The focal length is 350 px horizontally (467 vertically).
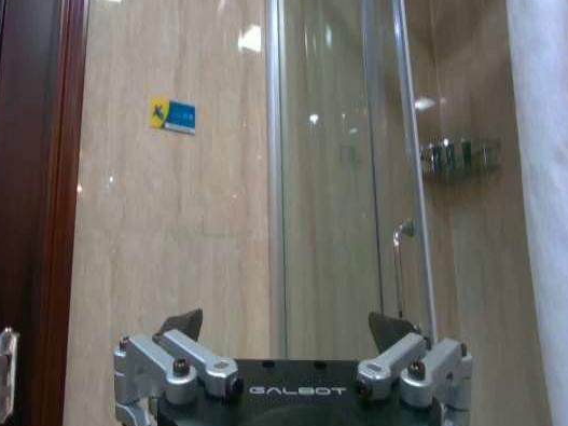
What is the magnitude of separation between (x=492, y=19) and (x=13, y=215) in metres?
1.635

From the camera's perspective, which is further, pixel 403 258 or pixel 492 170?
pixel 492 170

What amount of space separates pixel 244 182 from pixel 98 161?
1.220 ft

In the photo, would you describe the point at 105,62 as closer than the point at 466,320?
Yes

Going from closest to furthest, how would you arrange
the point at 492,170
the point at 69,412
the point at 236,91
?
the point at 69,412 → the point at 236,91 → the point at 492,170

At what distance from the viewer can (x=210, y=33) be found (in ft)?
3.273

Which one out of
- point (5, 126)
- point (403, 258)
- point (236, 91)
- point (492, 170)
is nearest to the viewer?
point (403, 258)

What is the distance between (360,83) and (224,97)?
1.320 feet

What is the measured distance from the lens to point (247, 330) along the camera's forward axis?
0.926m

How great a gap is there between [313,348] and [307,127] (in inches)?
18.66

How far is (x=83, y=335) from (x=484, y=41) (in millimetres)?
1541

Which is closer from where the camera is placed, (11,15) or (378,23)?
(378,23)

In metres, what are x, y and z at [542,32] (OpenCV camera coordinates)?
(0.327, -0.171, 0.451)

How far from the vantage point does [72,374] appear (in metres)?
0.723

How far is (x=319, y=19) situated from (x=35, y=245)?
871 millimetres

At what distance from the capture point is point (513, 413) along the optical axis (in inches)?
47.85

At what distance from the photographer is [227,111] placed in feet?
3.254

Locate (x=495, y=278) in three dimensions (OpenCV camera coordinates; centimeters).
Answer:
(76.6, 17.7, 129.7)

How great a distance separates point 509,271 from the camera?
4.137ft

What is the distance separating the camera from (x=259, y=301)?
95.5cm

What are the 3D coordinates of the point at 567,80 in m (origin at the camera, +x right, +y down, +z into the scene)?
(0.342, -0.120, 0.432)

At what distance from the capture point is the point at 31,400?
0.682 m

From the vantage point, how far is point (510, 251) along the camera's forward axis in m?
1.262
